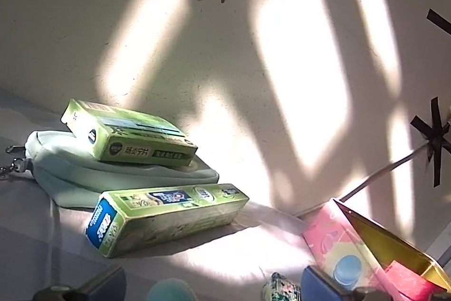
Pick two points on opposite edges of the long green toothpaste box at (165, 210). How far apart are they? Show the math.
Real size ~ 4.7 cm
Endpoints: (159, 187), (173, 239)
Size in pixels = sqrt((173 - 159)**2 + (239 - 187)**2) = 54 px
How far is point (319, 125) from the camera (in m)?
0.496
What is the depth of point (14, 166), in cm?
25.2
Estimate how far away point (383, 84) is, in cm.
47.9
